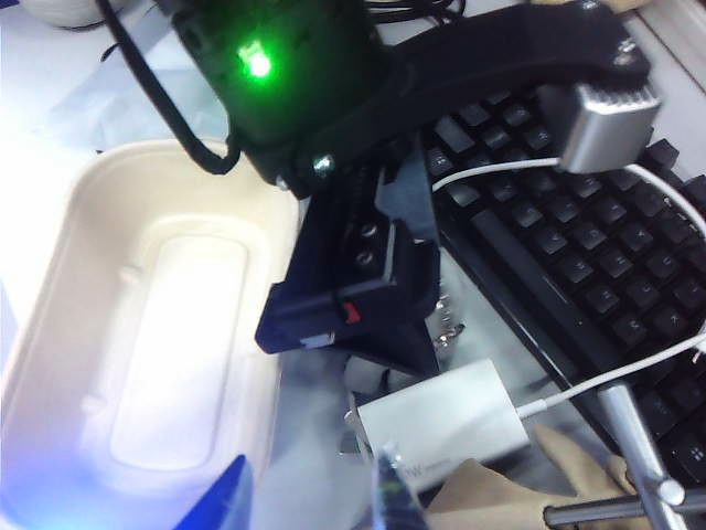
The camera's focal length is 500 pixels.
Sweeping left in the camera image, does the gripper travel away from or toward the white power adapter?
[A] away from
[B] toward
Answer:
A
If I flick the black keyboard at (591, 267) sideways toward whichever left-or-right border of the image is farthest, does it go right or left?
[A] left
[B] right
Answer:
A
